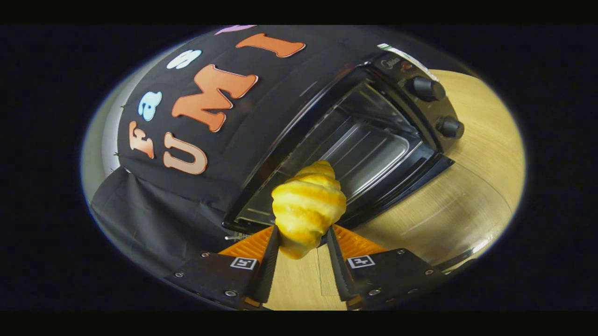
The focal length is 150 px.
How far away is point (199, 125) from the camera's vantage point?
0.60m

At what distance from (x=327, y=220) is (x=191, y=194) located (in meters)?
1.15

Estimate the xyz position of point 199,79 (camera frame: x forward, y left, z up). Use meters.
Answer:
(0.435, 0.477, 0.502)

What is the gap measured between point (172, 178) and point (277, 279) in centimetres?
101.2

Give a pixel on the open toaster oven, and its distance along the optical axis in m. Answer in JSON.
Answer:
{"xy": [364, 140], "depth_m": 0.213}

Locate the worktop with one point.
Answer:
(467,186)

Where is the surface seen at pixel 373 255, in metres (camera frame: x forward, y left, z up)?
(0.071, -0.041, -0.055)

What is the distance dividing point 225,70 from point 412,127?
717 mm

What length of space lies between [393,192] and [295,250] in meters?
0.14

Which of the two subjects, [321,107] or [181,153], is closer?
[321,107]

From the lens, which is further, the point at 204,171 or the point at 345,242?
the point at 204,171

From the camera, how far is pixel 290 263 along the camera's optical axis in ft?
1.03

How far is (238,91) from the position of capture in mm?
527

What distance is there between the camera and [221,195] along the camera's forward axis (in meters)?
0.92

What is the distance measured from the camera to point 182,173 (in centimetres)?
77.0

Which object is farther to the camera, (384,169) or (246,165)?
(246,165)

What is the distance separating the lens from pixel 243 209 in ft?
0.67

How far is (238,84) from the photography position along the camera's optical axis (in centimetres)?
50.3

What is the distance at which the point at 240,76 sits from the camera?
48.0 centimetres
